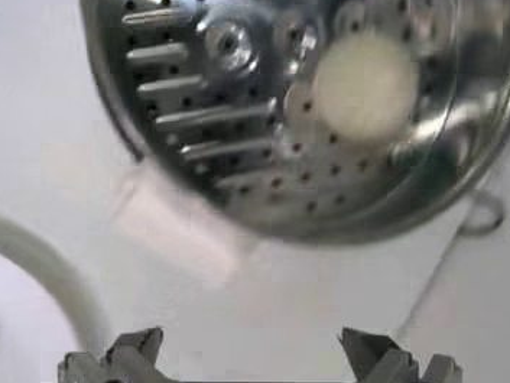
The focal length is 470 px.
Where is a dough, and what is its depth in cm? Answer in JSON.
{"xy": [364, 85], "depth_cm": 31.6}
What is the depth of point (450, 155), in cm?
33.9
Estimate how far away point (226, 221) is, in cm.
28.4
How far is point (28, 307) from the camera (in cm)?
43.6
